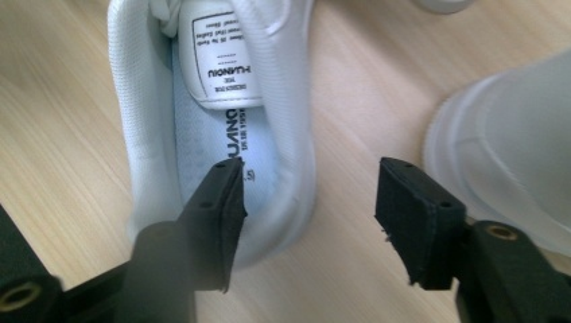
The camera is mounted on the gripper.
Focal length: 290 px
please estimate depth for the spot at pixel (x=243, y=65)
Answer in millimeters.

It's 137 millimeters away.

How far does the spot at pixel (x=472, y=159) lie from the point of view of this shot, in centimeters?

It's 13.0 centimeters away.

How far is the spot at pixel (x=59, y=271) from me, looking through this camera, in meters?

0.213 meters from the camera.

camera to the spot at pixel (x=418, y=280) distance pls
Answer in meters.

I'd say 0.077 meters.

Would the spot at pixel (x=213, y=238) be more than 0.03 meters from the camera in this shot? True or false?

true

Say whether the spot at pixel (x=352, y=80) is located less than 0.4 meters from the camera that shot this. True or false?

true

